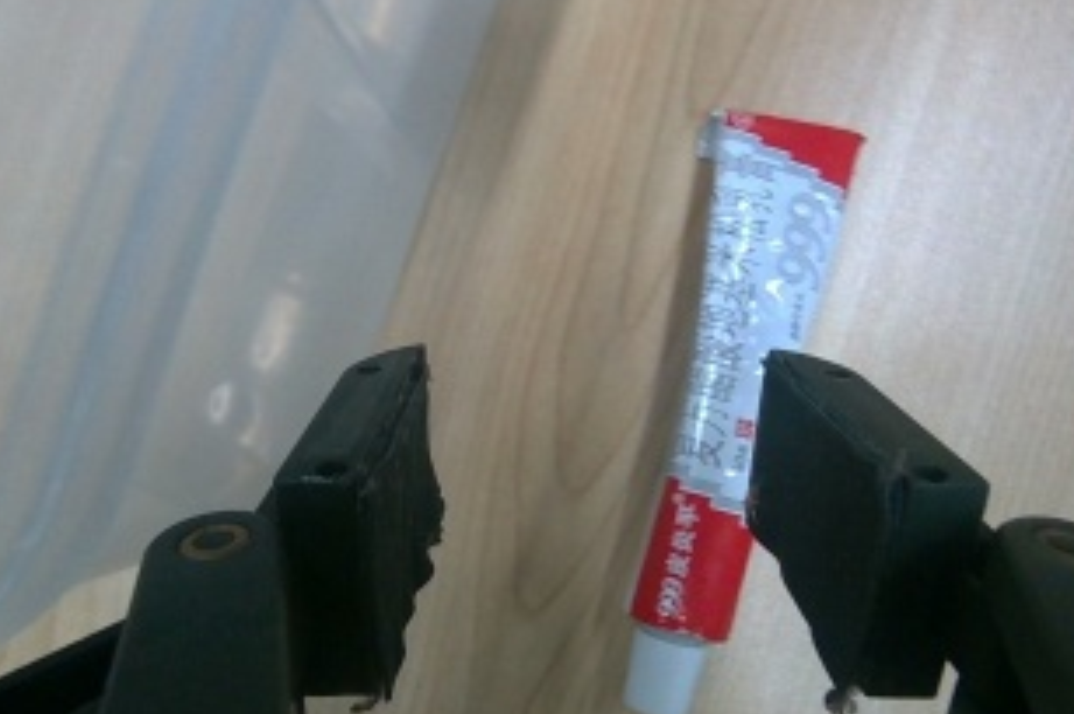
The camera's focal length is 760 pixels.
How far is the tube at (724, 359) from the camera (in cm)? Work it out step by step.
Actual size ≈ 12.8 cm
Edges: (635, 710), (786, 120)
Size in the image = √((786 − 635)² + (710 − 120)²) = 609 px
Depth = focal length × actual size / size in the image = 760 × 12.8 / 609 = 16.0 cm
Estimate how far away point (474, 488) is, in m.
0.17
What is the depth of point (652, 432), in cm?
17.1
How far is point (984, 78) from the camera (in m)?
0.17
